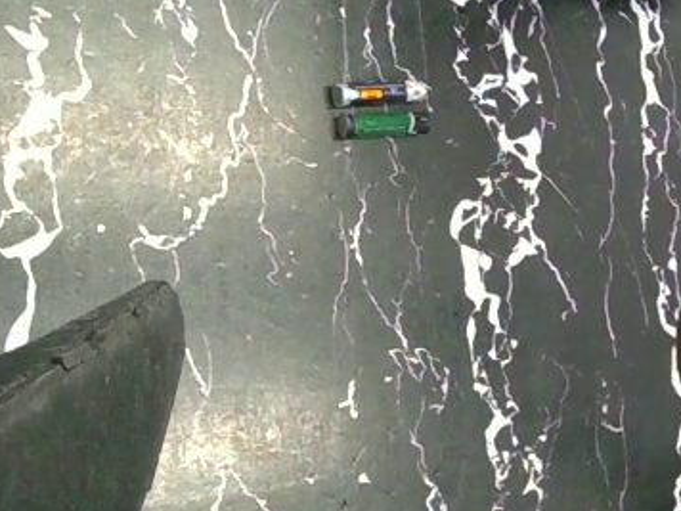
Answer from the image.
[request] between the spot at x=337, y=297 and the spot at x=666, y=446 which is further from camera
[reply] the spot at x=666, y=446
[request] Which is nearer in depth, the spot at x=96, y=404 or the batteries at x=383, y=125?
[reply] the spot at x=96, y=404
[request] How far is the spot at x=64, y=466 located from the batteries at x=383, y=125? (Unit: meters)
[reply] roughly 0.261 m
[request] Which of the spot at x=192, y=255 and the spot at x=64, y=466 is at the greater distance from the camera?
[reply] the spot at x=192, y=255
